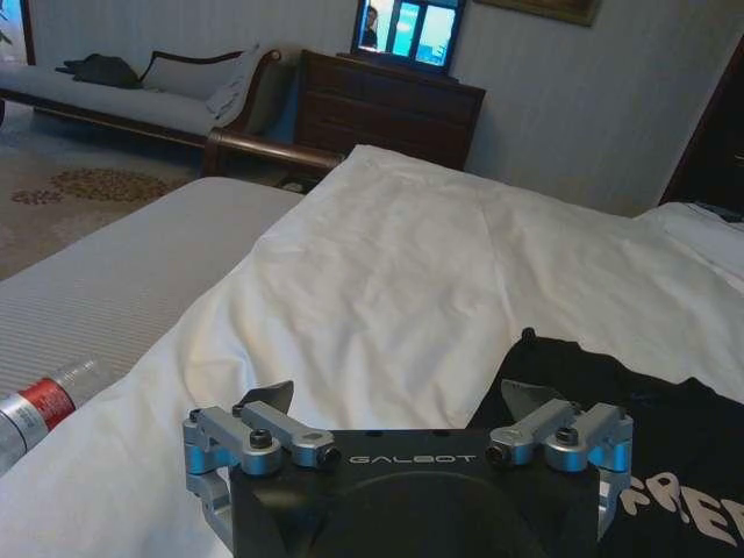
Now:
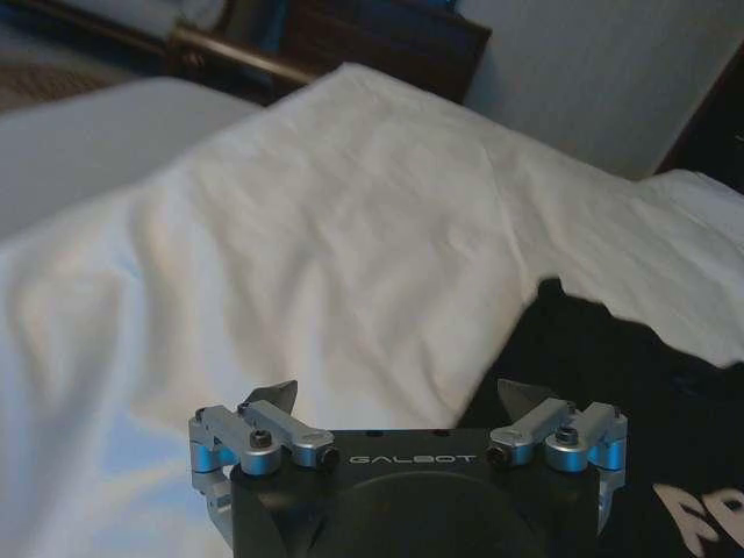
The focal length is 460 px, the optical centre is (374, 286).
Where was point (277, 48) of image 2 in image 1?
[293, 128]
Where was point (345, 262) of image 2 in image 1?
[377, 332]
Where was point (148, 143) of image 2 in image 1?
[204, 239]
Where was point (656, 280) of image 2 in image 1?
[632, 316]
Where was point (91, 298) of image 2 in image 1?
[221, 376]
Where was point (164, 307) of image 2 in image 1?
[264, 377]
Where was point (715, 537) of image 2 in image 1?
[646, 503]
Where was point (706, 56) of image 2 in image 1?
[691, 88]
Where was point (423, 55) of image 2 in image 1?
[426, 119]
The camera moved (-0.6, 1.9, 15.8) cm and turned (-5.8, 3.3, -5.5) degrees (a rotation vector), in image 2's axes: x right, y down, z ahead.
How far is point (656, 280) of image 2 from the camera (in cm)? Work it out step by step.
In image 1: (632, 316)
Lens distortion: small
Without the rotation = (632, 316) rotated by (5.8, -3.3, 5.5) degrees = (596, 292)
Disparity in x = 596 − 656 = -60 px
Pixels from centre = 596 − 374 = 222 px
Depth = (focal length × move right − pixels from centre × move ahead) / disparity = (460 × (-0.6) − 222 × 15.8) / (-60) = (-276 − 3507.6) / (-60) = -3783.6 / (-60) = 63.1 cm
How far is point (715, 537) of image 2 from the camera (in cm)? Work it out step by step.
In image 1: (646, 503)
Lens distortion: small
Without the rotation = (646, 503) rotated by (5.8, -3.3, 5.5) degrees = (583, 465)
Disparity in x = 583 − 715 = -132 px
Pixels from centre = 583 − 374 = 209 px
Depth = (focal length × move right − pixels from centre × move ahead) / disparity = (460 × (-0.6) − 209 × 15.8) / (-132) = (-276 − 3302.2) / (-132) = -3578.2 / (-132) = 27.1 cm
